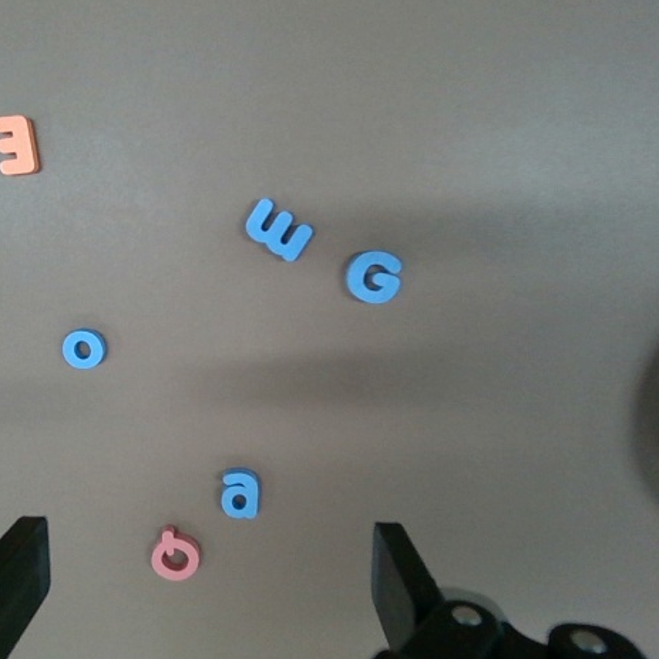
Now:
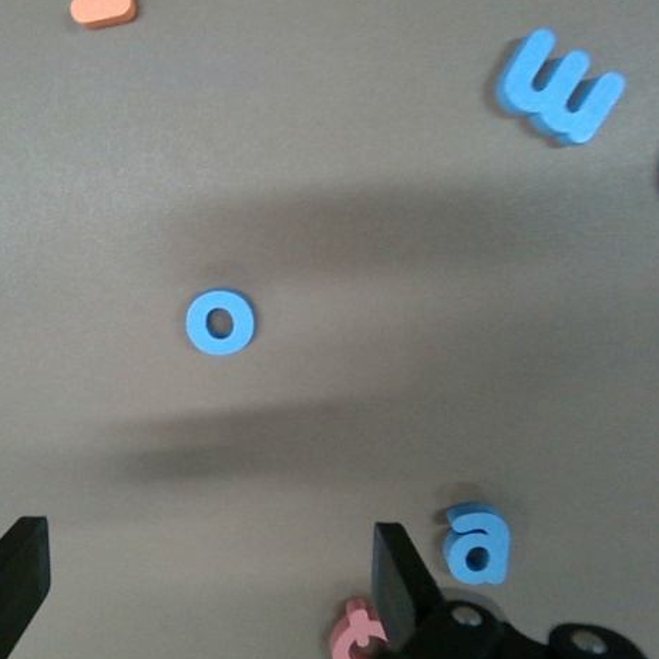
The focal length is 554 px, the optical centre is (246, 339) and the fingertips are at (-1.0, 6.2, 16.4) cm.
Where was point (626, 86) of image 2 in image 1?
[313, 231]
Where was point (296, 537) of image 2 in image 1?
[130, 483]
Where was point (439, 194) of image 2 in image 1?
[215, 284]
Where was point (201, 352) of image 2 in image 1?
[70, 366]
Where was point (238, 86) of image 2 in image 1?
[98, 212]
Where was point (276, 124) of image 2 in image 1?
[121, 236]
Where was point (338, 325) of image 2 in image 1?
[155, 357]
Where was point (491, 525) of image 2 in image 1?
[247, 481]
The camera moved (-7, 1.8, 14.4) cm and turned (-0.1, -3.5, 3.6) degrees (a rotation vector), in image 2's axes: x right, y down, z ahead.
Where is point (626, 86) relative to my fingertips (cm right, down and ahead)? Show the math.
Same point in image 1: (313, 231)
Lens distortion: small
Corrected for the turn = (313, 231) rotated by (0.1, 3.5, -3.6) degrees = (341, 224)
Parallax in x = 341 − 626 = -285 px
Pixels from centre = 341 − 246 = 95 px
Depth = (focal length × move right − pixels from centre × move ahead) ÷ parallax = (554 × (-7) − 95 × 14.4) ÷ (-285) = (-3878 − 1368) ÷ (-285) = -5246 ÷ (-285) = 18.4 cm
Right of the camera ≈ 12.8 cm
Down from the camera ≈ -8.5 cm
From the fingertips = (right, down, depth) − fingertips = (12.8, -8.5, 18.4) − (-1.0, 6.2, 16.4) = (13.8, -14.7, 2.0) cm
Would the fingertips close on that exact spot? no
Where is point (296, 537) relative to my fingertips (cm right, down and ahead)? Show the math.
Same point in image 1: (130, 483)
Lens distortion: small
Corrected for the turn = (130, 483) rotated by (0.1, 3.5, -3.6) degrees = (174, 486)
Parallax in x = 174 − 296 = -122 px
Pixels from centre = 174 − 246 = -72 px
Depth = (focal length × move right − pixels from centre × move ahead) ÷ parallax = (554 × (-7) − (-72) × 14.4) ÷ (-122) = (-3878 − (-1036.8)) ÷ (-122) = -2841.2 ÷ (-122) = 23.3 cm
Right of the camera = (x − centre x) × depth ÷ focal length = (296 − 246) × 23.3 ÷ 554 = 2.1 cm
Down from the camera = (y − centre y) × depth ÷ focal length = (537 − 339) × 23.3 ÷ 554 = 8.3 cm
From the fingertips = (right, down, depth) − fingertips = (2.1, 8.3, 23.3) − (-1.0, 6.2, 16.4) = (3.1, 2.1, 6.9) cm
Would the fingertips close on that exact spot? no
